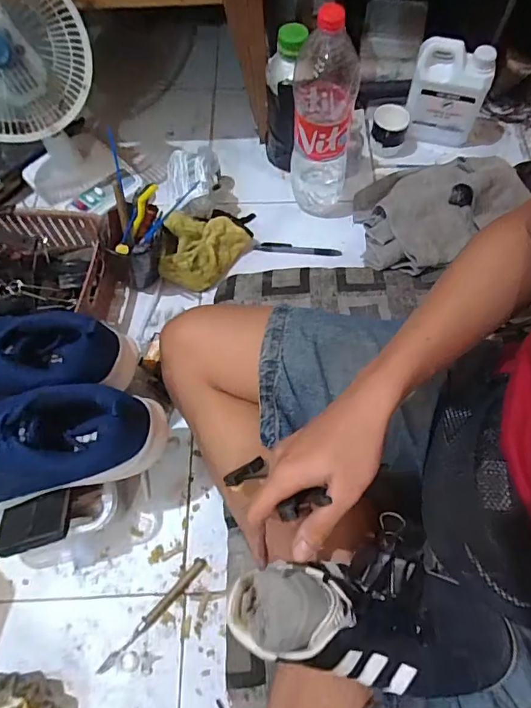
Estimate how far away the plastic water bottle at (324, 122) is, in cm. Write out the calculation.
Opposite edges: (338, 3), (308, 214)
Physical size ≈ 31.4 cm
Size in the image = √((338 - 308)² + (214 - 3)²) = 213 px
Focal length ≈ 460 px
Distance = focal length · physical size / size in the image = 460 · 31.4 / 213 = 67.8 cm
